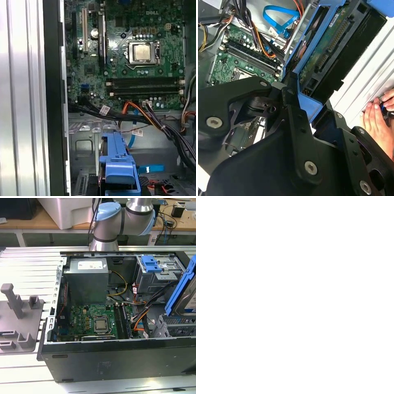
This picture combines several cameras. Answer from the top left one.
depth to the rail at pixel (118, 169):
124 mm
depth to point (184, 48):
441 mm
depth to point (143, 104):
409 mm
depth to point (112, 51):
433 mm
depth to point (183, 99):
429 mm
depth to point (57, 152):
272 mm
